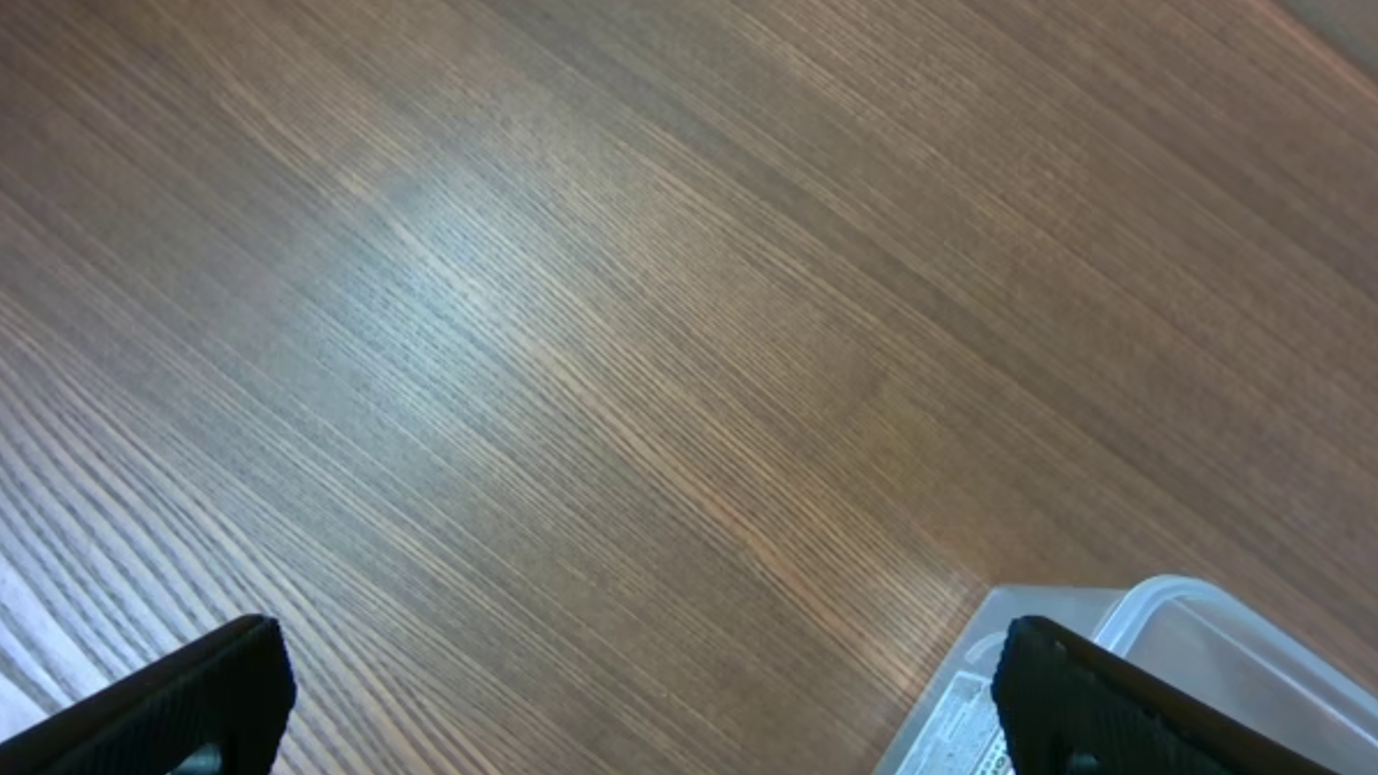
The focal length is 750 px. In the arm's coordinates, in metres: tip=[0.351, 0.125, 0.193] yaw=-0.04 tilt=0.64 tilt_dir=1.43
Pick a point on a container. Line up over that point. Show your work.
Container: at (1337, 720)
Spot straight below the gripper: (608, 566)
Offset right in the picture ≈ 0.296 m
Offset up in the picture ≈ -0.060 m
Picture right, in the arm's axes = (cos(yaw), sin(yaw)) = (cos(-0.04), sin(-0.04)) = (0.999, -0.040)
Picture up, in the arm's axes = (-sin(yaw), cos(yaw)) = (0.040, 0.999)
Move = offset right · picture right + offset up · picture up = 0.296 · (0.999, -0.040) + (-0.060) · (0.040, 0.999) = (0.293, -0.072) m
New position = tip + move = (0.351, 0.125) + (0.293, -0.072) = (0.644, 0.053) m
Distance to move = √(0.293² + (-0.072)²) = 0.302 m
Lined up before the move (within 0.02 m)? 0.302 ≥ 0.02, so no
